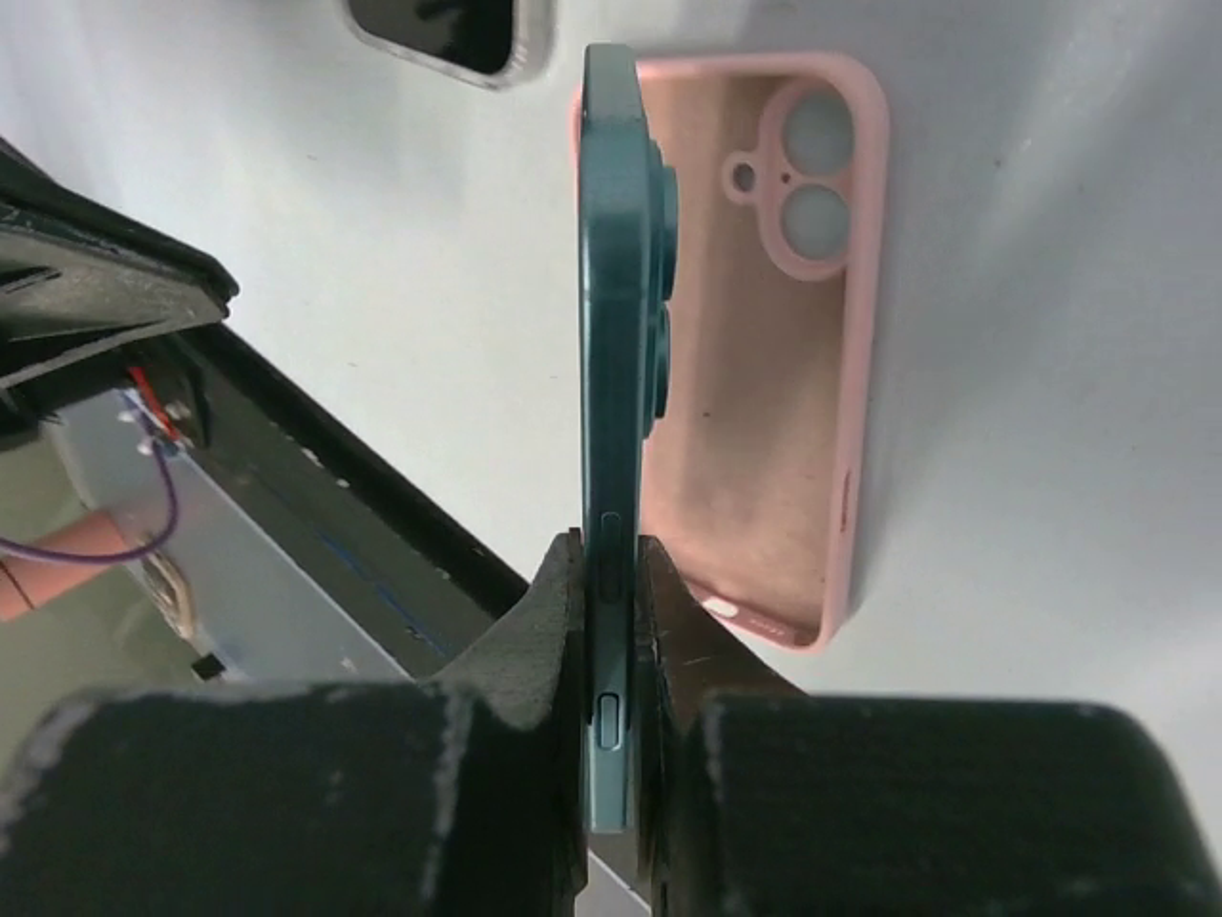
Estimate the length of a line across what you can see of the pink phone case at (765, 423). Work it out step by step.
Actual span: about 15.2 cm
Endpoints: (762, 56), (767, 637)
Apparent span = sqrt((767 - 762)^2 + (637 - 56)^2) = 581 px
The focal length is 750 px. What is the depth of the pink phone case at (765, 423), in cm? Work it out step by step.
Depth = focal length * actual span / apparent span = 750 * 15.2 / 581 = 19.6 cm
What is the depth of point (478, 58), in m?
0.187
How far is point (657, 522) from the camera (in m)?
0.237
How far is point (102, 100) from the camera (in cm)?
36.0
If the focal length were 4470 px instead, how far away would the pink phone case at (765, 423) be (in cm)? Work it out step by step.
Depth = focal length * actual span / apparent span = 4470 * 15.2 / 581 = 116.9 cm
